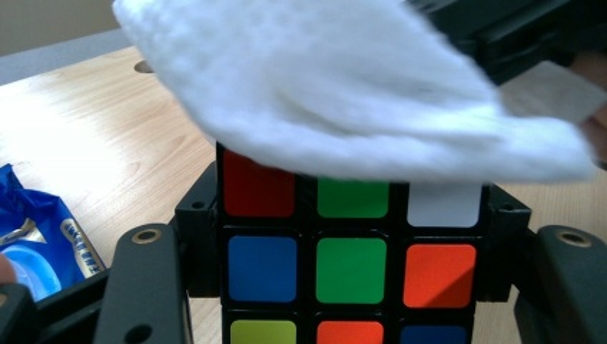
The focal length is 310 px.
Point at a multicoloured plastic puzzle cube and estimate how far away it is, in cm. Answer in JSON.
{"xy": [350, 270], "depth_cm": 7.2}
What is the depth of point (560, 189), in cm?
26.5
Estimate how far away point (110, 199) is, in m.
0.238
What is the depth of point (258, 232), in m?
0.072
